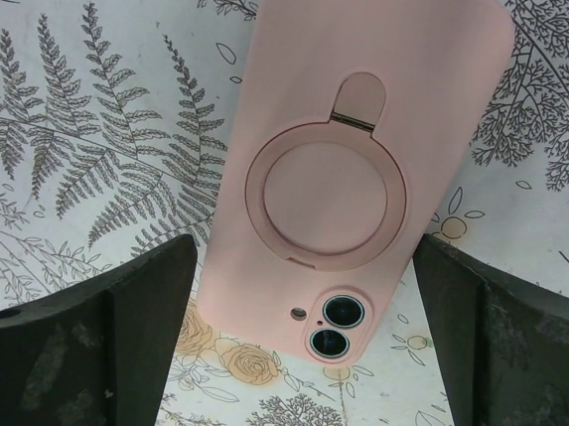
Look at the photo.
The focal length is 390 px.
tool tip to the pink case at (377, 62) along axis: 2.3 cm
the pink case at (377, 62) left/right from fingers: right 2.3 cm
